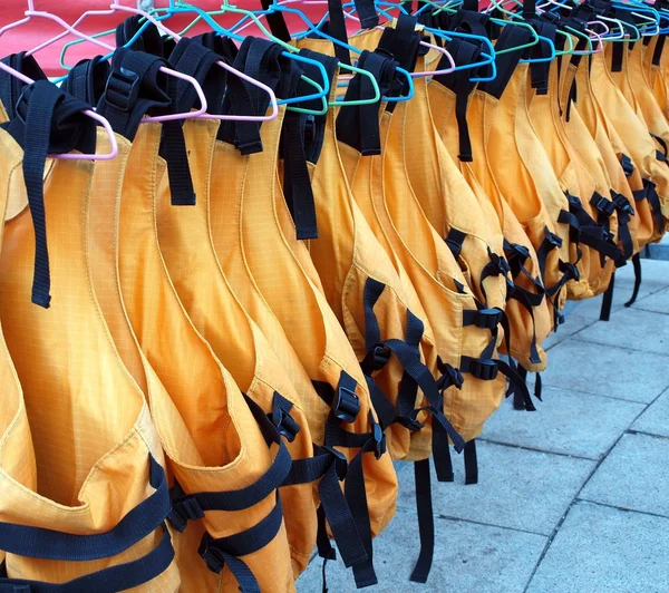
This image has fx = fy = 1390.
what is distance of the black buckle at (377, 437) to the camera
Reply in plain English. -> The distance from the camera to the black buckle at (377, 437) is 1.60 meters.
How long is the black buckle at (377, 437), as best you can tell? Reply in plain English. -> The true length of the black buckle at (377, 437), not its pixel size, is 0.06 meters.
